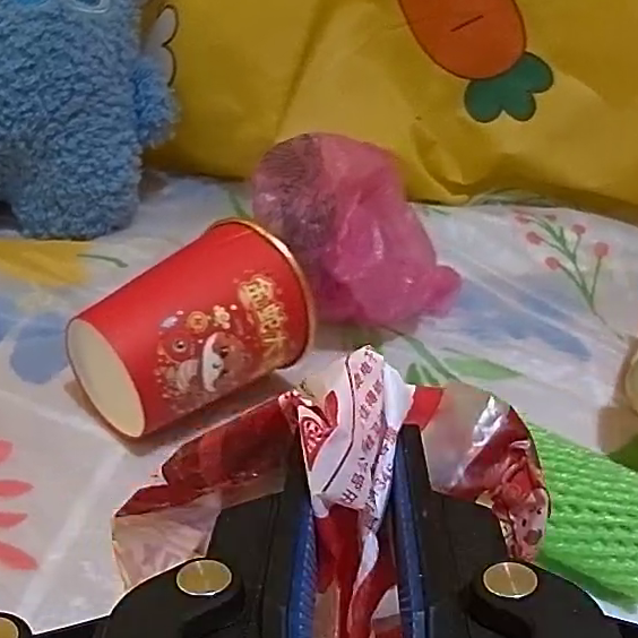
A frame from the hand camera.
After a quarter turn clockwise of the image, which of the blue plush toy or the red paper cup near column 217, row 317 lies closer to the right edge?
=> the blue plush toy
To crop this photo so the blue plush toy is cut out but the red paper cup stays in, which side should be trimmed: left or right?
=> left
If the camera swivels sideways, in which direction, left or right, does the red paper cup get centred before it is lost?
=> left
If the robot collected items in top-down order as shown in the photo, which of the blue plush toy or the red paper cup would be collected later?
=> the red paper cup
